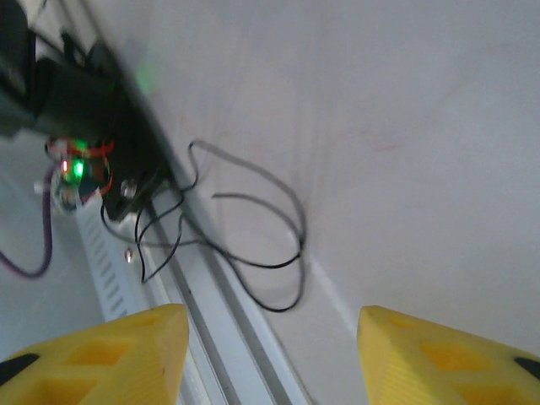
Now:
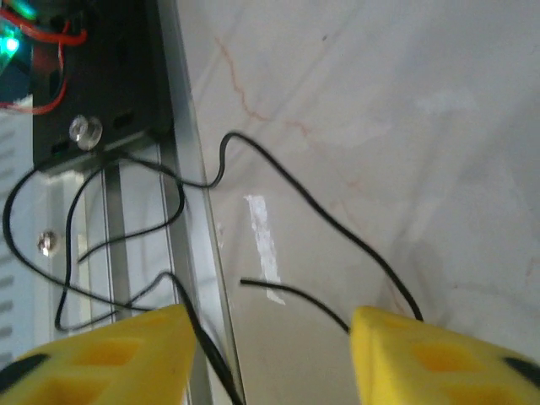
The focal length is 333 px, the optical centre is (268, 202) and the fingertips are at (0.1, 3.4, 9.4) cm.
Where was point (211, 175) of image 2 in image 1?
[194, 177]
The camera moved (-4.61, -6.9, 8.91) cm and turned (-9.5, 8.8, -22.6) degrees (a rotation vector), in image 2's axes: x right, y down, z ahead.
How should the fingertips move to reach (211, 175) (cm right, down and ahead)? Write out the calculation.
Match in image 1: (194, 177)
Lens distortion: small
With the camera's turn undone = (194, 177) rotated by (9.5, -8.8, 22.6) degrees = (164, 80)
Parallax in y = 80 - 175 = -95 px
Pixels from centre = 80 - 202 = -122 px
Depth = (focal length * move down - pixels from centre * move ahead) / parallax = (333 * (-6.9) - (-122) * 8.91) / (-95) = (-2297.7 - (-1087.02)) / (-95) = -1210.68 / (-95) = 12.7 cm
Right of the camera = (x - centre x) * depth / focal length = (211 - 268) * 12.7 / 333 = -2.2 cm
Down from the camera = (y - centre y) * depth / focal length = (175 - 202) * 12.7 / 333 = -1.0 cm
Offset = (right, down, depth) - fingertips = (-2.2, -1.0, 12.7) - (0.1, 3.4, 9.4) = (-2.3, -4.4, 3.3) cm
Would the fingertips close on that exact spot? no
